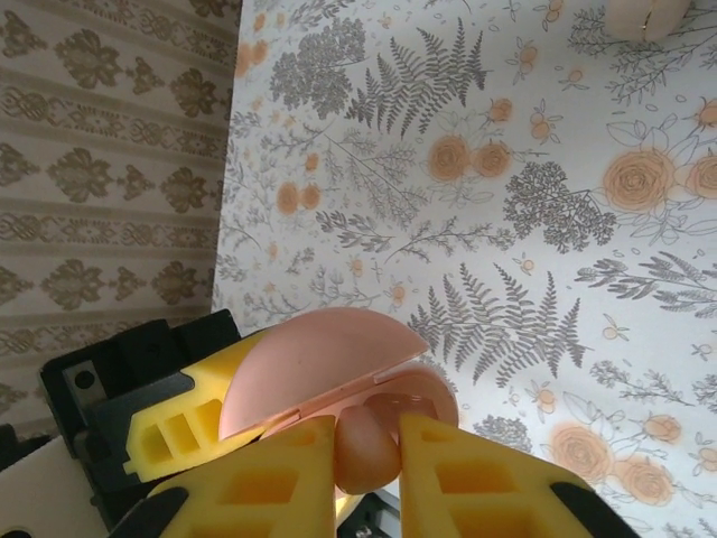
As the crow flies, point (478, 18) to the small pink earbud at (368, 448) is 38.2 centimeters.
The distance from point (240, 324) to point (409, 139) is 33.7 centimeters.
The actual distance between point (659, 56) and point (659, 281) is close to 14.6 centimeters.
